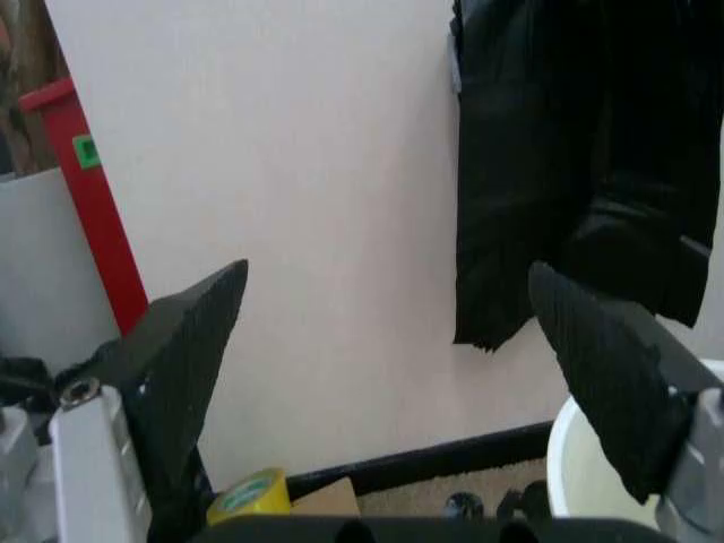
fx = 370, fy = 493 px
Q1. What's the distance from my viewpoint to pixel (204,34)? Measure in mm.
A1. 436 mm.

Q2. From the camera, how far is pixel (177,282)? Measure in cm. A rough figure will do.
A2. 52 cm.

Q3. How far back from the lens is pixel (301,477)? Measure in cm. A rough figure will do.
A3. 62 cm.

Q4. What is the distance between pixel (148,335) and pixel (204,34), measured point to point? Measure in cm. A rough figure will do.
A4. 44 cm.

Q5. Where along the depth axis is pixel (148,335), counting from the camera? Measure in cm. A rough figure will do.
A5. 9 cm.

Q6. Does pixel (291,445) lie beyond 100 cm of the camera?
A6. No.

